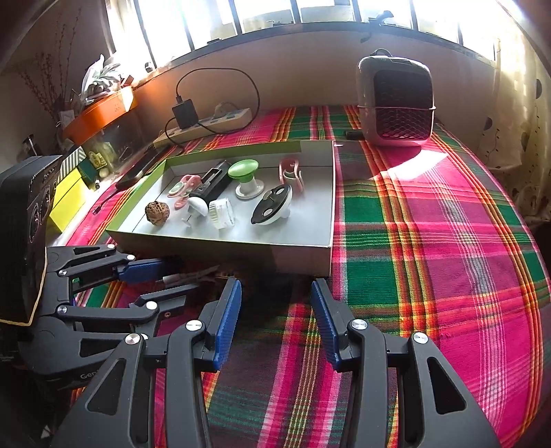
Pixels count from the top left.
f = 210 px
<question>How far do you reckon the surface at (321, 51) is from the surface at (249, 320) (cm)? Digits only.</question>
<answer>51.7</answer>
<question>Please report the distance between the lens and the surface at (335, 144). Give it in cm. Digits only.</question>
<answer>27.9</answer>
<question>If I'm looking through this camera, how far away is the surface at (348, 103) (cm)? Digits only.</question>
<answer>41.9</answer>
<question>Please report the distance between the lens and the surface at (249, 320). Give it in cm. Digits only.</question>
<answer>13.6</answer>
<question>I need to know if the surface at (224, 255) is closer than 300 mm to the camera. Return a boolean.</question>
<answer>true</answer>
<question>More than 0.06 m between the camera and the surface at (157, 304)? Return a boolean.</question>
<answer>true</answer>
